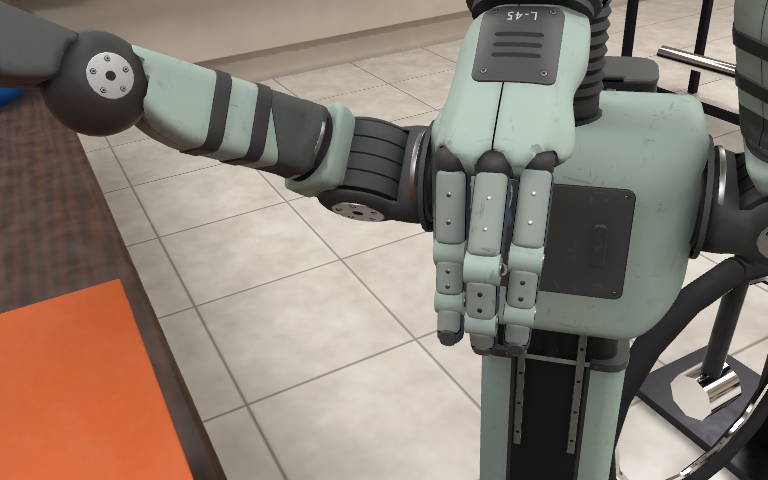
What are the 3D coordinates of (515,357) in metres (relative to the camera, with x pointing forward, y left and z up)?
(1.034, -0.192, -0.172)

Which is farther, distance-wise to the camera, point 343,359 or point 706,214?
point 343,359

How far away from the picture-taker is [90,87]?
580 mm

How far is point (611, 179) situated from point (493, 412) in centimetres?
55.2

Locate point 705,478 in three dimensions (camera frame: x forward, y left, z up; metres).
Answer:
(1.754, -0.797, -0.591)

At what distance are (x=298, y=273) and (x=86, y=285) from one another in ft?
5.999

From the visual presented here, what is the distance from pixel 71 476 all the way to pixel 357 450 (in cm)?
162.1

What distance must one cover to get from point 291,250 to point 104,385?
2.459m

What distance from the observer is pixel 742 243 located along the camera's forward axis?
2.168 ft

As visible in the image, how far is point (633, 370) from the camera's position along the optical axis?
137.7 centimetres

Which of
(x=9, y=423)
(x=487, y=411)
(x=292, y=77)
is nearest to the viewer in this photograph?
(x=9, y=423)

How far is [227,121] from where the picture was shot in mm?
657

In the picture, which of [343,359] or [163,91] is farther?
[343,359]

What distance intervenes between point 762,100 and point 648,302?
0.229 meters

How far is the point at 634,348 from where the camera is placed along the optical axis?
138.5cm

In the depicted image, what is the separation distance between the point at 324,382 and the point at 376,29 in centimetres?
352.8

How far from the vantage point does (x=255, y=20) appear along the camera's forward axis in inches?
178.99

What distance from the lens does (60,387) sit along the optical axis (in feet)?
1.611

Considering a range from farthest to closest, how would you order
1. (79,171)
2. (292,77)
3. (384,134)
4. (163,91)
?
(292,77) → (79,171) → (384,134) → (163,91)

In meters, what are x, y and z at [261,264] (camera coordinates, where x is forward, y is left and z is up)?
(2.864, 0.496, -0.099)

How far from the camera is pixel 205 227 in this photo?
10.348 ft

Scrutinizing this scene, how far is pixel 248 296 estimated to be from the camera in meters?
2.674

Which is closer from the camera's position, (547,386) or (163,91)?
(163,91)
